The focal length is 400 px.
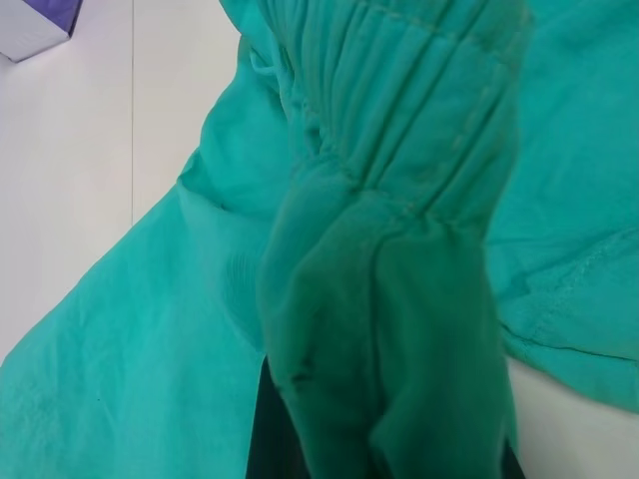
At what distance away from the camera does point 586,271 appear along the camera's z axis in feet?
0.371

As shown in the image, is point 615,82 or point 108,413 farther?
point 108,413

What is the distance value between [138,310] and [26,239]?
7.19 inches

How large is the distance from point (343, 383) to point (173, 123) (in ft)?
0.698

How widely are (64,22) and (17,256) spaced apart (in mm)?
222

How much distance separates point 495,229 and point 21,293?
0.958 feet

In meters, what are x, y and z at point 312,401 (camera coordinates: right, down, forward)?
(-0.001, 0.029, 0.069)

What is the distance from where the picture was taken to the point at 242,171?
5.76 inches

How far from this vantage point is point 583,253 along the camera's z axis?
4.50 inches

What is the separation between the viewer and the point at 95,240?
0.777 feet

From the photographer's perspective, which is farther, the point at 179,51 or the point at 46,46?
the point at 46,46

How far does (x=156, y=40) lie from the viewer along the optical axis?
0.908ft

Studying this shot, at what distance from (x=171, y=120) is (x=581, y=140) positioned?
21.2 cm

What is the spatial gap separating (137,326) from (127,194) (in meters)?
0.107

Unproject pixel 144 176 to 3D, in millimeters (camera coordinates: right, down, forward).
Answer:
(-103, -39, 233)

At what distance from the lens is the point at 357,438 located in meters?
0.067

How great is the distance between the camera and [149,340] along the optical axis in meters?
0.155

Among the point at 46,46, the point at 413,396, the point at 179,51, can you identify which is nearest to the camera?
the point at 413,396

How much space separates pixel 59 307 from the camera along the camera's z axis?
177mm

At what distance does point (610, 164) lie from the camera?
0.115 m

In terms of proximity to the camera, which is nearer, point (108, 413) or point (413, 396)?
point (413, 396)

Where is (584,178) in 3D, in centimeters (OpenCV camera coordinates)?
(8.1, -1.9, 11.7)

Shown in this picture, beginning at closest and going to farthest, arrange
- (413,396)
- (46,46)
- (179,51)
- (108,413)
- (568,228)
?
(413,396)
(568,228)
(108,413)
(179,51)
(46,46)
